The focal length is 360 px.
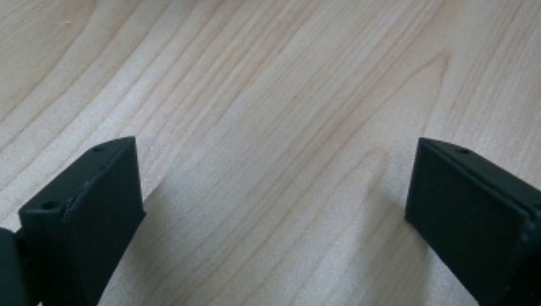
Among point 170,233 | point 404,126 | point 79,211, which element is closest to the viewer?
point 79,211

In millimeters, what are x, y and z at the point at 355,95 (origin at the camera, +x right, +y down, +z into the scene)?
(29, -20, 123)

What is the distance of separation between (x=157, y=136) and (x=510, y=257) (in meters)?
0.094

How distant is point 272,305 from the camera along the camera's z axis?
9.2 centimetres

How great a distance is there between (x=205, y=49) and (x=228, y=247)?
2.84 inches

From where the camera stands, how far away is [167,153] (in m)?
0.109

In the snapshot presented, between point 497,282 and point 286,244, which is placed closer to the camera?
point 497,282

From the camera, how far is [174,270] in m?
0.094

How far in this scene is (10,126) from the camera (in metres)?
0.110

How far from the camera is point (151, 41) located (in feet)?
0.422

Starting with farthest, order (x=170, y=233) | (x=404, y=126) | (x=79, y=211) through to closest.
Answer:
(x=404, y=126), (x=170, y=233), (x=79, y=211)

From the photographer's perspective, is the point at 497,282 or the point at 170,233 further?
the point at 170,233

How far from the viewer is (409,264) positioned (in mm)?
99

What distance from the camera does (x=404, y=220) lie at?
10.5cm

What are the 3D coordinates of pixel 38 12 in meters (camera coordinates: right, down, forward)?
(-0.091, -0.055, 0.132)

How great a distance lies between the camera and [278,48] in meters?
0.131

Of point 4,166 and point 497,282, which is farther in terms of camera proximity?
point 4,166

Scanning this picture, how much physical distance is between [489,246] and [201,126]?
0.269ft

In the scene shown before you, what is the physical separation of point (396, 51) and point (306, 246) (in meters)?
0.080

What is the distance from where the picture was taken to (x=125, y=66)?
0.403 ft

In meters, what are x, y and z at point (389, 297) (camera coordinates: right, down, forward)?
(0.031, 0.038, 0.095)

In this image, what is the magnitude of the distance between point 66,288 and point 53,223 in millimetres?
14

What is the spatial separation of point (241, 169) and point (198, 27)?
0.201 ft
